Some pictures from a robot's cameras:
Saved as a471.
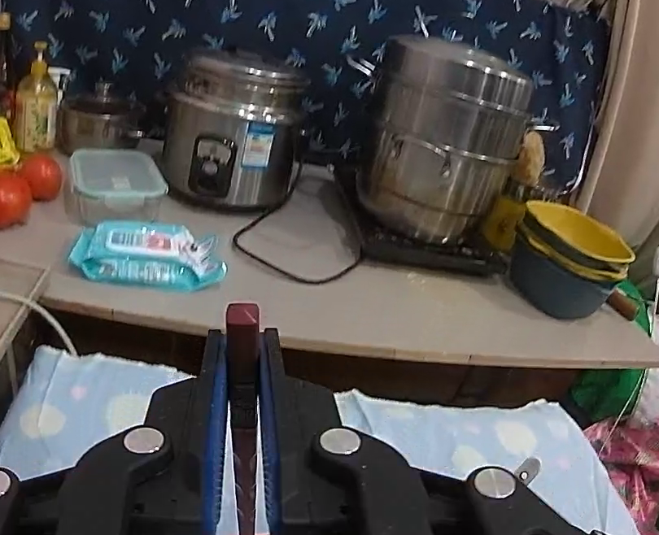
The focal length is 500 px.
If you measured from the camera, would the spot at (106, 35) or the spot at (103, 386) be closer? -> That's the spot at (103, 386).
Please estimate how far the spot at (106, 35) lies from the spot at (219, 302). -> About 27.8 in, straight-line.
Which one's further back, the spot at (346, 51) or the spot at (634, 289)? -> The spot at (634, 289) is further away.
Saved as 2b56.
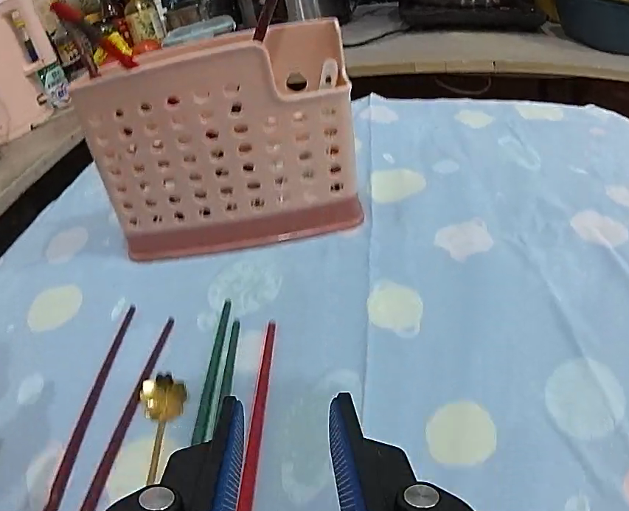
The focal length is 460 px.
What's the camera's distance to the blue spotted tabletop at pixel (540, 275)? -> It's 10.4 in away.
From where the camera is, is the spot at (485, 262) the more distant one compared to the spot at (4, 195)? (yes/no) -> No.
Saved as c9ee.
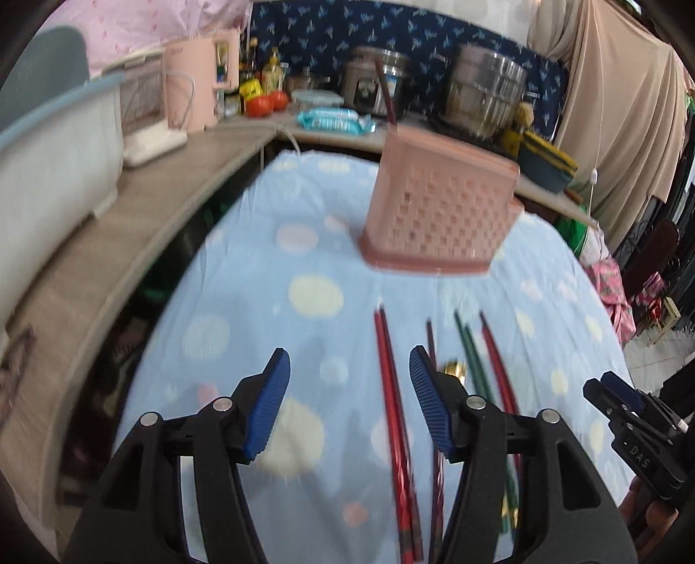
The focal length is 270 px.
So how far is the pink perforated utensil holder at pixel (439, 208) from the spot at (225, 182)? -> approx 12.2 in
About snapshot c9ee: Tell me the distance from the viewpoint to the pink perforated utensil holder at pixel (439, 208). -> It's about 9.7 in away.
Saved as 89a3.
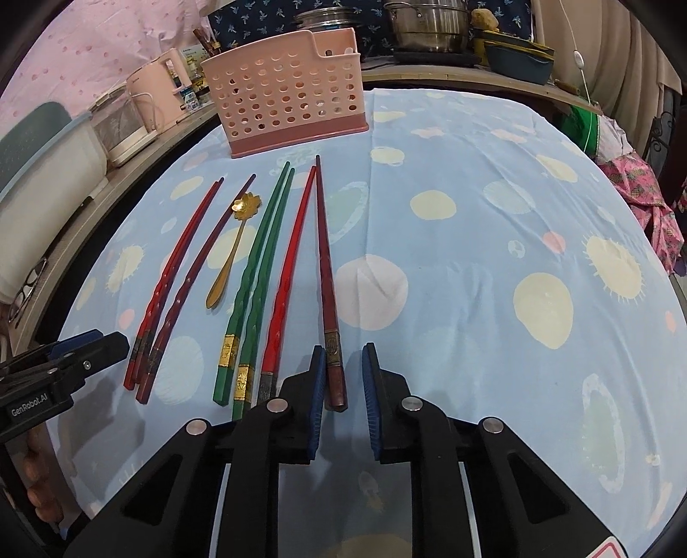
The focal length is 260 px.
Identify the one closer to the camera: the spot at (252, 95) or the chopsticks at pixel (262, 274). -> The chopsticks at pixel (262, 274), it seems.
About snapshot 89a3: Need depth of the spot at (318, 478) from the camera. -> I'd estimate 3.7 in.
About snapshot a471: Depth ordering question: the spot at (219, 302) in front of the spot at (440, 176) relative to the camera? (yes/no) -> Yes.
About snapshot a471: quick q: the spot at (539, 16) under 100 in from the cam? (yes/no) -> Yes.
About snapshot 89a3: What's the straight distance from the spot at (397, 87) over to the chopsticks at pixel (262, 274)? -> Around 24.4 in.
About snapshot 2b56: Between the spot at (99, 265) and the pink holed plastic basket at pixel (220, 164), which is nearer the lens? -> Closer: the pink holed plastic basket at pixel (220, 164)
